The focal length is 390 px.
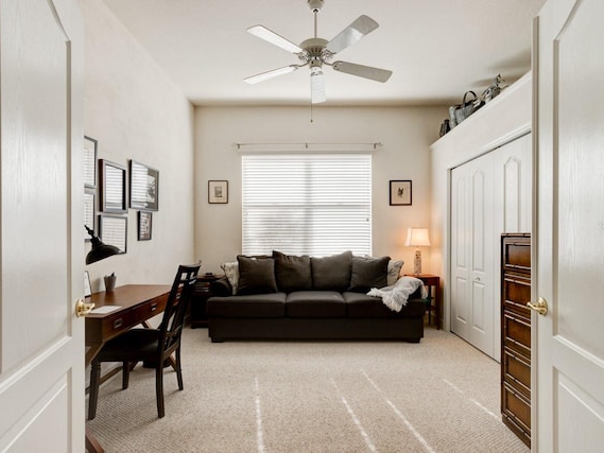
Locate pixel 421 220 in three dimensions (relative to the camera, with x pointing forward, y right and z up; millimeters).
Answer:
(5225, 1628, 86)

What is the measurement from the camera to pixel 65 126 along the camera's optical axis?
1147 millimetres

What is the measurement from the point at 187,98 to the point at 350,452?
434cm

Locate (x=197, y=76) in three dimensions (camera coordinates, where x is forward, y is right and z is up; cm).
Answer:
(422, -113, 162)

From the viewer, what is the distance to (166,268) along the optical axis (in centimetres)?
419

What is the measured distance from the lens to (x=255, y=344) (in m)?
4.05

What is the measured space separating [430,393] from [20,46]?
9.64ft

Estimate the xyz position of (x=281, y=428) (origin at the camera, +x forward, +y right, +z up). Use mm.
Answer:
(2300, -119, -1195)

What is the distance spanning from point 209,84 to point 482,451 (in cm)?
420

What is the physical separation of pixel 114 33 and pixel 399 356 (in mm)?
3659

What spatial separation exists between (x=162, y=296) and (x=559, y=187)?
8.01 feet

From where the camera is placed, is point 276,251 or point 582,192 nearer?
point 582,192

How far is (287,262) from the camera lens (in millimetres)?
4735

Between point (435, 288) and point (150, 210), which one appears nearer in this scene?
point (150, 210)

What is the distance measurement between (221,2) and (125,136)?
4.38 feet

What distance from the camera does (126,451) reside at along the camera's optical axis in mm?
2067

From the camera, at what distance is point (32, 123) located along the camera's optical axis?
0.95 metres

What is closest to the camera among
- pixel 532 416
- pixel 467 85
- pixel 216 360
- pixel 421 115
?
pixel 532 416

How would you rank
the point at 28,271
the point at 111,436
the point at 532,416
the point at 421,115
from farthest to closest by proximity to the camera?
the point at 421,115
the point at 111,436
the point at 532,416
the point at 28,271

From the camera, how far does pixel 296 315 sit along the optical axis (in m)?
4.10

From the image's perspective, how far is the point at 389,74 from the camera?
2.86 metres

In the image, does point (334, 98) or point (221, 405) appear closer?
point (221, 405)

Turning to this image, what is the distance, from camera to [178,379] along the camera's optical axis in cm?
284
